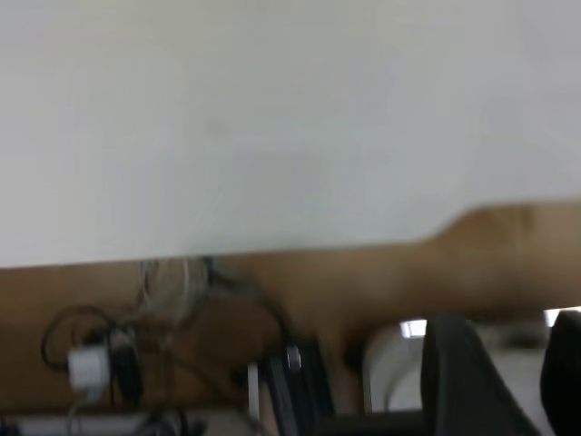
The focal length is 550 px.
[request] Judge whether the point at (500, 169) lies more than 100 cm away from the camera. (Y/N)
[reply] N.
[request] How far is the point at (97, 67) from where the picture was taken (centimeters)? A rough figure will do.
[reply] Approx. 44 cm.
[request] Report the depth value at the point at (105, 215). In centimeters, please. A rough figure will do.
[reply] Approx. 44 cm.
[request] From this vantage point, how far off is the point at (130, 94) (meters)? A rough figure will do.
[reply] Approx. 0.44 m.
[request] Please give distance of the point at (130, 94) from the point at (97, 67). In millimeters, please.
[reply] Approx. 33 mm.
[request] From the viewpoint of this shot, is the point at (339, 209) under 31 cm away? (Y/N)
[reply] N.
